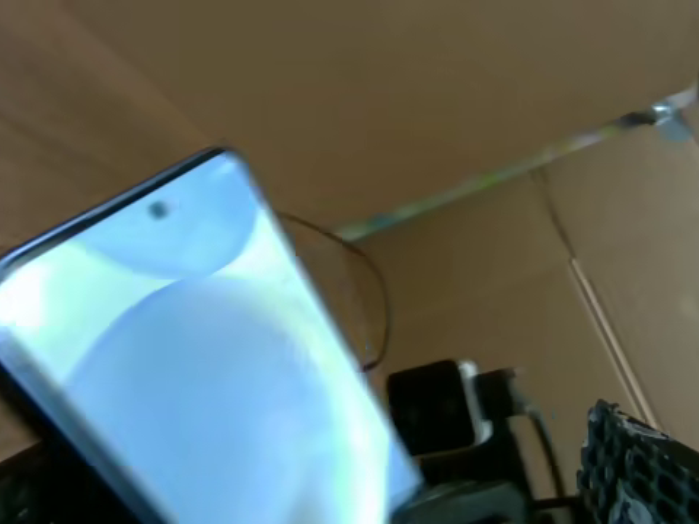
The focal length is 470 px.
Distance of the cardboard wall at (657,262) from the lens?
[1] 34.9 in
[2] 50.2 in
1
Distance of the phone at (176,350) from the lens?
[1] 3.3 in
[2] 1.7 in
1
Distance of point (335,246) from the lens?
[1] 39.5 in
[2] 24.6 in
1
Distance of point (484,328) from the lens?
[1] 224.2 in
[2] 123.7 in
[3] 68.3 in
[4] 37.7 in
4
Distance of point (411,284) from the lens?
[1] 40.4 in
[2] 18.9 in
1
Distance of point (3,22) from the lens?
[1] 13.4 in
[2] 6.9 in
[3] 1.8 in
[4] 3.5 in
1
